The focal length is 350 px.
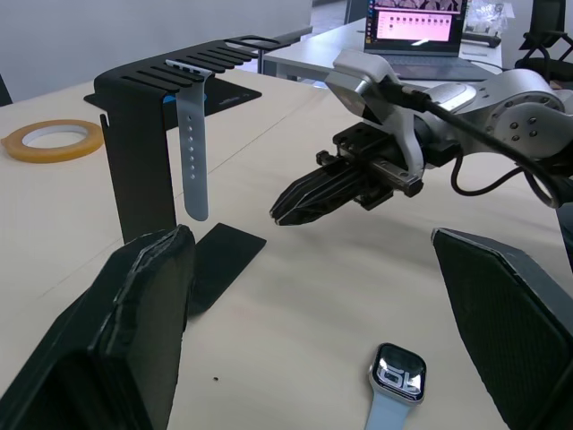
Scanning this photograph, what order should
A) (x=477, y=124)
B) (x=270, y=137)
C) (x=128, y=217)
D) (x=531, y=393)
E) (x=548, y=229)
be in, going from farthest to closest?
(x=270, y=137) → (x=548, y=229) → (x=477, y=124) → (x=128, y=217) → (x=531, y=393)

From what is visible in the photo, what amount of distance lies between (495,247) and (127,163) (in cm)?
17.4

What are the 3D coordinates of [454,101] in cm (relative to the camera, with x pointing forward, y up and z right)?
(27.0, 8.7, 13.4)

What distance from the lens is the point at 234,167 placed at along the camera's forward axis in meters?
0.439

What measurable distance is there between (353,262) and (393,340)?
0.081 metres

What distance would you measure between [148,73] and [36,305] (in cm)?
20.0

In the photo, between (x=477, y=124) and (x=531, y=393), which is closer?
(x=531, y=393)

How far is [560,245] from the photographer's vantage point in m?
0.347

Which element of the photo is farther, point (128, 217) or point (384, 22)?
point (384, 22)

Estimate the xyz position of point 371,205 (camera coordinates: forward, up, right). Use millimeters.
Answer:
(284, 6, 72)

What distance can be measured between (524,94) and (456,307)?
0.240 meters

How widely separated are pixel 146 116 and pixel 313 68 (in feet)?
3.091

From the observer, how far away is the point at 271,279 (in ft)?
0.963

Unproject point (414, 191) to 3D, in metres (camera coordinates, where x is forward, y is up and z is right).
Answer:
(0.246, 0.016, 0.093)

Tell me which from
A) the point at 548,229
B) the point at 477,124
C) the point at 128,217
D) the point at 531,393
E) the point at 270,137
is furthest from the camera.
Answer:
the point at 270,137

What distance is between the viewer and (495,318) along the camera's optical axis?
0.073 metres

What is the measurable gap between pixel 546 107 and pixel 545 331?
0.263 metres

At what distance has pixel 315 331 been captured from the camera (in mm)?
254

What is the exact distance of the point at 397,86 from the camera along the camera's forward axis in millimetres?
222

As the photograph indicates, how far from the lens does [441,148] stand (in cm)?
27.0

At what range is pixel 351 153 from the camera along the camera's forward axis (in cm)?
26.3

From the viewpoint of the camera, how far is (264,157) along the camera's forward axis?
466mm

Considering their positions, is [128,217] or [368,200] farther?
[368,200]
